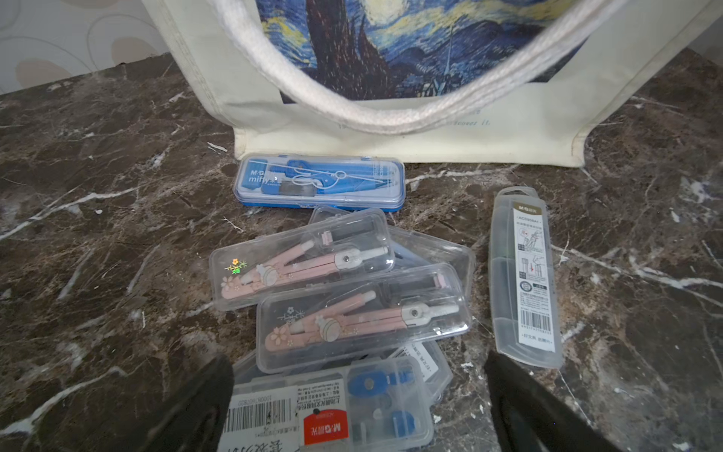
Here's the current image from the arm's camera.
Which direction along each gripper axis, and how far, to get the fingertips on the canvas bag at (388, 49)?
The fingertips will meet the canvas bag at (388, 49) after a gripper-frame move of 2.0 centimetres right, 11.1 centimetres up and 14.7 centimetres forward.
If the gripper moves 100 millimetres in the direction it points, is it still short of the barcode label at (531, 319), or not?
no
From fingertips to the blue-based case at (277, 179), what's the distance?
It's 18.1 centimetres.
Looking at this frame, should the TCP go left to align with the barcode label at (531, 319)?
no
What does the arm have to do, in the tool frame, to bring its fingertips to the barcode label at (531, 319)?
Go 12.1 centimetres right, 4.7 centimetres down and 6.9 centimetres forward.
